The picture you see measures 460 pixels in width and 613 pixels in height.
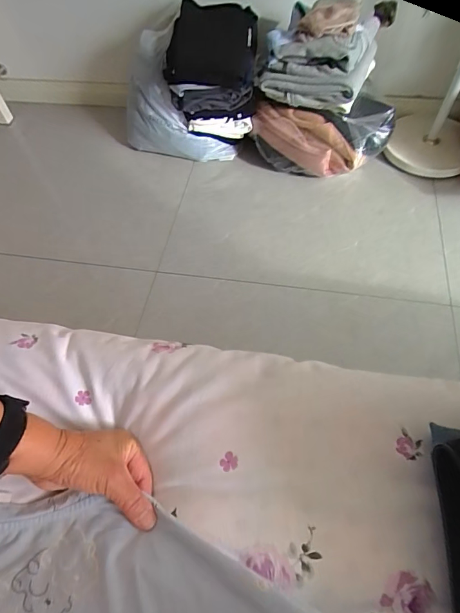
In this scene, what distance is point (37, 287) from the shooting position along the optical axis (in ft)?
4.012

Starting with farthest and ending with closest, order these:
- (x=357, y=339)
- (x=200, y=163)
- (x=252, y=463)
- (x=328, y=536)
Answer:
1. (x=200, y=163)
2. (x=357, y=339)
3. (x=252, y=463)
4. (x=328, y=536)

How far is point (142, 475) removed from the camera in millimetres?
376

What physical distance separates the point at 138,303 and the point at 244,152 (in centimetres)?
64.9

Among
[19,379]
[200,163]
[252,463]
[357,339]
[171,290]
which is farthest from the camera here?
[200,163]

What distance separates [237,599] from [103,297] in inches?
39.63

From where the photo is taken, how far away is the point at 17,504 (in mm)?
359

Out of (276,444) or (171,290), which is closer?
(276,444)

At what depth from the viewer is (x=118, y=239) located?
1084mm

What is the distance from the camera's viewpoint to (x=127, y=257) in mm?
1103

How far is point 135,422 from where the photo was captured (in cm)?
40.1

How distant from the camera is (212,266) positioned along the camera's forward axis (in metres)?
1.085

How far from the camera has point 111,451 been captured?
36.3cm

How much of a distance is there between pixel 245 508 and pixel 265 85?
3.771 feet

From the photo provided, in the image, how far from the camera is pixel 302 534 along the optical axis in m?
0.324

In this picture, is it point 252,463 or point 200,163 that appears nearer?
point 252,463

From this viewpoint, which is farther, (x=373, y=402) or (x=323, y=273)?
(x=323, y=273)

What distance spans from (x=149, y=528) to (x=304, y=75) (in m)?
1.132

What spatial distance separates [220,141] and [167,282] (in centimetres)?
56.5

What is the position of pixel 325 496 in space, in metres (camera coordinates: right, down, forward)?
(0.085, 0.168, 0.337)

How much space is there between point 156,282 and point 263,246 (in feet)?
1.060

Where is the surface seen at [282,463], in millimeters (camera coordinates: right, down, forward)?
(49, 146, 353)

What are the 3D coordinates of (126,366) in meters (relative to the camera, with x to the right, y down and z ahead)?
(-0.114, 0.065, 0.419)
